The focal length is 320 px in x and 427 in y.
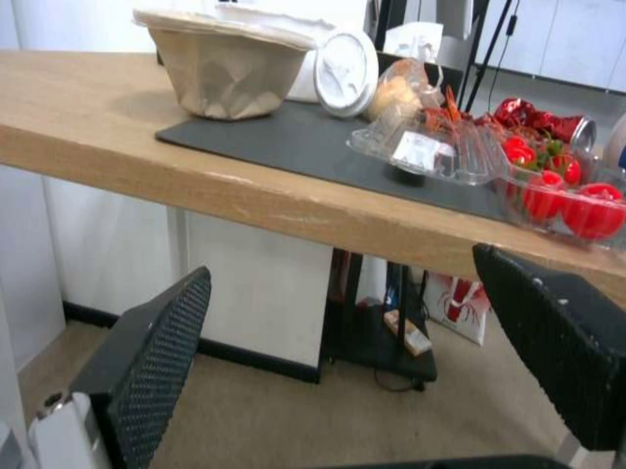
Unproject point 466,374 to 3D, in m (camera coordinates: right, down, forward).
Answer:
(0.587, 0.378, 1.216)

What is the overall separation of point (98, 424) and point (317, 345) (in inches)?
38.57

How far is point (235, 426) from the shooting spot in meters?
0.91

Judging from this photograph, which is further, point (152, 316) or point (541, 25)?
point (541, 25)

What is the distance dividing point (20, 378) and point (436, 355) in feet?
4.54

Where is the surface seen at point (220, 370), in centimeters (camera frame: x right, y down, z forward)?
(-30.4, 31.5, 103.6)

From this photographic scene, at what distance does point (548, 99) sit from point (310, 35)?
2.91 m

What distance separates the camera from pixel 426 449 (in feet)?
3.11

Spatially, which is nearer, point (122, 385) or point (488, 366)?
point (122, 385)

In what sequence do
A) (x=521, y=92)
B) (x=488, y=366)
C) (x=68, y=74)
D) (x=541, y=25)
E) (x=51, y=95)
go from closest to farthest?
(x=51, y=95) → (x=68, y=74) → (x=488, y=366) → (x=541, y=25) → (x=521, y=92)

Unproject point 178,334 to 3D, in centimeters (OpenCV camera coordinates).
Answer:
(-4.1, 2.1, 9.6)

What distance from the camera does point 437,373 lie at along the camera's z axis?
1085 mm

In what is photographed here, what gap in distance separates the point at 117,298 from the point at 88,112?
3.089 feet

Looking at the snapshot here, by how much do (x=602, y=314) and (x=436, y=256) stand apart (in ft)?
0.42

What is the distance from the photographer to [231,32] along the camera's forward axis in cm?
24.5

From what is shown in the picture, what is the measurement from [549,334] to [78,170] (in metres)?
0.26

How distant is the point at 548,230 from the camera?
20.7cm

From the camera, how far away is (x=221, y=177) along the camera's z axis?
0.20 meters

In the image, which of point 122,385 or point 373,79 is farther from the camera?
point 373,79

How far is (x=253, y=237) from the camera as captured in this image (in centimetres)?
92.8

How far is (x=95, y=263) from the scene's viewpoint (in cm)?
101.7

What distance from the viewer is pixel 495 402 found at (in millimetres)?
1137

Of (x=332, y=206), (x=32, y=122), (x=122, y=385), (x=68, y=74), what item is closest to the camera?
(x=122, y=385)
